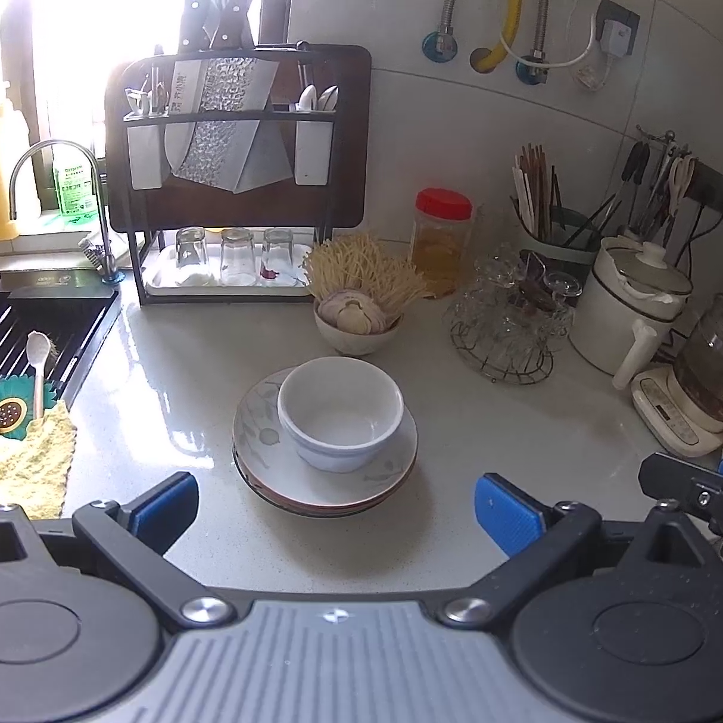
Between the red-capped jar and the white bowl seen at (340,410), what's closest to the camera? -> the white bowl
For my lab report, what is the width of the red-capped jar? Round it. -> about 3 inches
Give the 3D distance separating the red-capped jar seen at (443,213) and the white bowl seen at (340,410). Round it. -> about 15 inches
